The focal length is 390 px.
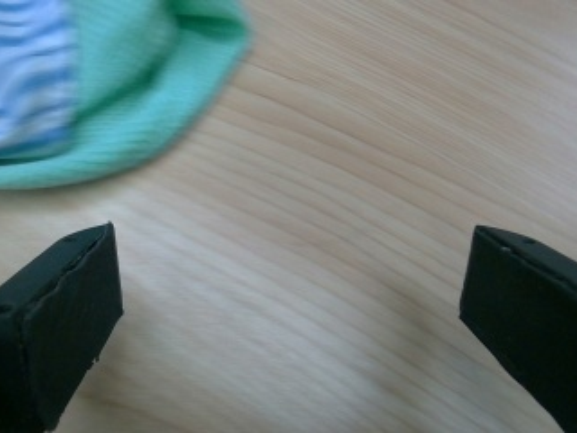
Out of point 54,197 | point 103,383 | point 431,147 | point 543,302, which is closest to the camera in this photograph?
point 543,302

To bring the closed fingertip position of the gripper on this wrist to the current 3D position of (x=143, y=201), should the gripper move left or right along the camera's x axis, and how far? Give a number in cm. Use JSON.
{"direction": "left", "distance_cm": 4.4}

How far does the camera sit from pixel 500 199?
136 mm

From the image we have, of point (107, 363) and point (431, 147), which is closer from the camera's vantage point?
point (107, 363)

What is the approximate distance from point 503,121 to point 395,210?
0.207ft

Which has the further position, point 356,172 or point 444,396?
point 356,172

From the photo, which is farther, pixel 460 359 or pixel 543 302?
pixel 460 359

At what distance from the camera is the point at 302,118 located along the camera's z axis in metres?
0.141

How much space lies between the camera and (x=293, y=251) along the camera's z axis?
11.7 cm

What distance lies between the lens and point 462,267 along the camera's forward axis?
122 mm

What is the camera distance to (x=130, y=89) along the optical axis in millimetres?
126

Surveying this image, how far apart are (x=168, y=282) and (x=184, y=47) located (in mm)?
89

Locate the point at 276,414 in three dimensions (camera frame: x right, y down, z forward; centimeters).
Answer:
(-0.3, 4.9, 9.6)

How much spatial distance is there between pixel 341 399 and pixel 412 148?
0.284ft

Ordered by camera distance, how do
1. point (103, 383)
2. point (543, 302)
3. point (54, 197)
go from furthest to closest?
1. point (54, 197)
2. point (103, 383)
3. point (543, 302)

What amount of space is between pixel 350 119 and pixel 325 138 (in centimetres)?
1.3

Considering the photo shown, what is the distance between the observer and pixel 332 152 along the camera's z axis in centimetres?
13.6

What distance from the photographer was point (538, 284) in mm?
72

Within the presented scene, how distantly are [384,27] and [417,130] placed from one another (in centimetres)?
5.6

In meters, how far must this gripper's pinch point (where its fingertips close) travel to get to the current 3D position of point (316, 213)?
0.016

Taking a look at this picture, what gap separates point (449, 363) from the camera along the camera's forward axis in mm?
108

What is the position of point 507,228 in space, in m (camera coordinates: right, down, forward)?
(0.070, 0.004, 0.132)

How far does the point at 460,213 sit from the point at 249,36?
10.3cm

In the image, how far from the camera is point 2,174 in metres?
0.109

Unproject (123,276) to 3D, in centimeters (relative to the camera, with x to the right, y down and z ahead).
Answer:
(-4.6, 1.7, 10.6)

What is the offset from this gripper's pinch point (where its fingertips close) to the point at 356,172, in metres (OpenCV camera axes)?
(0.023, -0.021, 0.020)

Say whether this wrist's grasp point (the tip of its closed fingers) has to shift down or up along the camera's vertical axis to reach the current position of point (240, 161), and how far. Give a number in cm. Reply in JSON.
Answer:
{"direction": "up", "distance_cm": 2.5}
